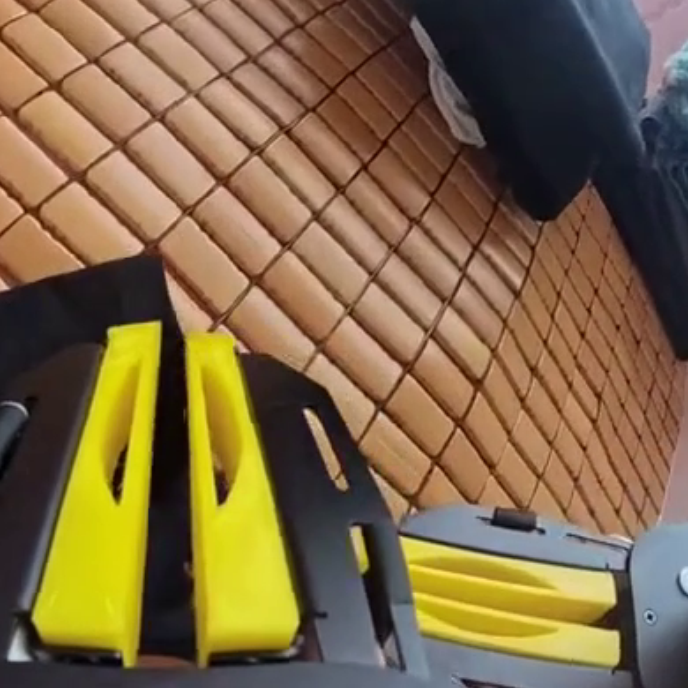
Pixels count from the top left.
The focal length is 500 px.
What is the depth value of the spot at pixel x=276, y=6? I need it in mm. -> It's about 218 millimetres away.
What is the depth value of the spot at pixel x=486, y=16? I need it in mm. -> It's about 214 millimetres away.
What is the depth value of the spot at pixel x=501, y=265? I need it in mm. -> It's about 275 millimetres away.
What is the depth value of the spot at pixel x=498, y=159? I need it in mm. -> It's about 273 millimetres away.
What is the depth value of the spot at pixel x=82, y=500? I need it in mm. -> It's about 68 millimetres away.
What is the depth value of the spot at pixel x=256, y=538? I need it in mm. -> It's about 73 millimetres away.
